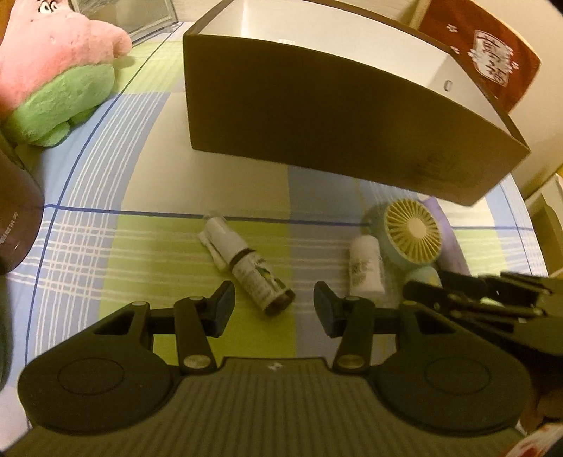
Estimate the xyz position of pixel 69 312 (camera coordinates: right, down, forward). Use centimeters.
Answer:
(-15.7, 6.9, 14.8)

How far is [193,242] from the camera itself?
196mm

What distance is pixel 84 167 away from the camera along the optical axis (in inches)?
8.23

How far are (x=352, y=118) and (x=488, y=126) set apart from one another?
128 millimetres

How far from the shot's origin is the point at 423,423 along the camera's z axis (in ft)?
0.115

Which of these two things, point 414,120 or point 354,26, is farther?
point 354,26

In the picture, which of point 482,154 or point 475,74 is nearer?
point 482,154

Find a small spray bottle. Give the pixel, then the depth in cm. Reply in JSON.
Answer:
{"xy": [253, 266], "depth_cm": 17.2}

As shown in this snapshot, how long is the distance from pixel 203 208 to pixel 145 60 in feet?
0.965

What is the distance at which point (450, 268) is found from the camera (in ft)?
0.679

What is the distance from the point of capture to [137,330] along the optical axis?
0.070m

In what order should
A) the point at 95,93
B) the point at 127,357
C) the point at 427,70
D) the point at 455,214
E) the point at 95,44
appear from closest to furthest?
the point at 127,357
the point at 95,44
the point at 95,93
the point at 455,214
the point at 427,70

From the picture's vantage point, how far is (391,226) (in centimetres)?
19.8

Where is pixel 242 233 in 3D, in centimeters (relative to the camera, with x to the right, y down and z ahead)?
(-2.5, 0.8, 20.7)

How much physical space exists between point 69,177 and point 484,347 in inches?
12.44

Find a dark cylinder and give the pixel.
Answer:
(17, 225)

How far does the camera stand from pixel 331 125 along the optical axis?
0.646 feet

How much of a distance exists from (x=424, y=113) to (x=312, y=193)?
0.399 feet

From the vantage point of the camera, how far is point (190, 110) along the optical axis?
195 mm
